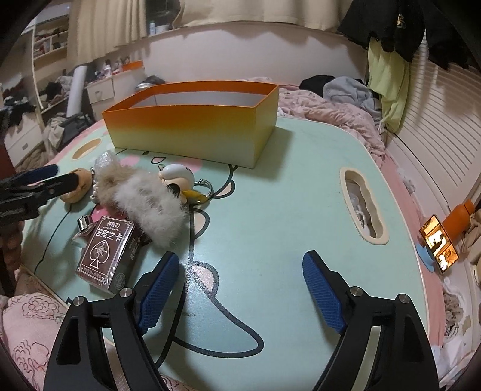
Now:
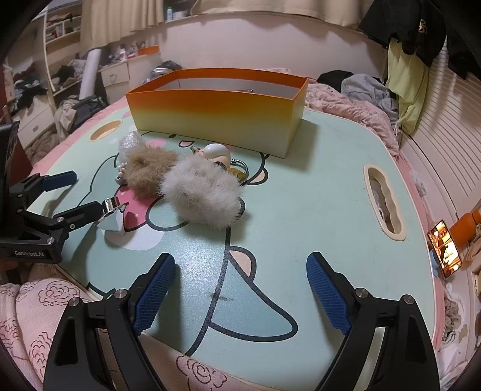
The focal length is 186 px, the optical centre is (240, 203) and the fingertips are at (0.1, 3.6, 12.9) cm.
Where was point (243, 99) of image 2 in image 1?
[210, 111]
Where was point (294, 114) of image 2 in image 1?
[258, 122]
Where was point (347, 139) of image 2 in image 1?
[322, 143]
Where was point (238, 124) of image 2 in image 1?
[205, 138]
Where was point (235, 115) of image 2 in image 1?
[201, 129]
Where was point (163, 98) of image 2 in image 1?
[136, 115]
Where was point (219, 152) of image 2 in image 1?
[176, 173]
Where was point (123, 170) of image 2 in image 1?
[96, 189]
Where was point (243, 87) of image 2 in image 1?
[212, 100]
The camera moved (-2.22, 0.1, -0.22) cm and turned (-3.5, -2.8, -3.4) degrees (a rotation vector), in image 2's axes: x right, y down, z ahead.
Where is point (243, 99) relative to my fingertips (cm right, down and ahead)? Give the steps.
Match in image 1: (210, 111)
Lens distortion: too large to triangulate
Depth by eye ~ 15.9 cm
Right of the camera ~ 0.3 cm
Down from the camera ~ -10.1 cm
From the fingertips = (right, down, depth) - fingertips = (0.3, -10.1, 15.9) - (0.1, 3.6, 12.9) = (0.2, -13.7, 3.0) cm
Between the fingers? no
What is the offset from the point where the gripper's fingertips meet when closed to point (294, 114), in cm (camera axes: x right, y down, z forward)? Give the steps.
Match in image 1: (258, 122)
Lens distortion: too large to triangulate
Depth by eye ~ 16.3 cm
Right of the camera ~ 5.3 cm
Down from the camera ~ -8.9 cm
From the fingertips = (right, down, depth) - fingertips = (5.3, -8.9, 16.3) - (0.1, 3.6, 12.9) = (5.2, -12.5, 3.4) cm
Between the fingers? no
